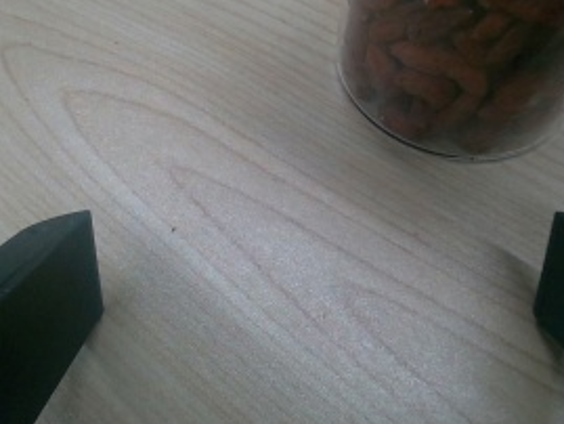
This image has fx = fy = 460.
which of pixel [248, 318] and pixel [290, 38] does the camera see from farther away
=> Pixel [290, 38].
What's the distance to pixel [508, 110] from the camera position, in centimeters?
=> It's about 9 centimeters away.
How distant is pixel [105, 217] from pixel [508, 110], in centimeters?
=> Somewhere around 9 centimeters.
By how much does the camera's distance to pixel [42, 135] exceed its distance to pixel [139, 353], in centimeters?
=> 2 centimeters.
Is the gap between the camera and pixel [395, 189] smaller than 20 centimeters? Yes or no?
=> Yes.
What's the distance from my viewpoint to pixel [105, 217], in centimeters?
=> Its depth is about 10 centimeters.
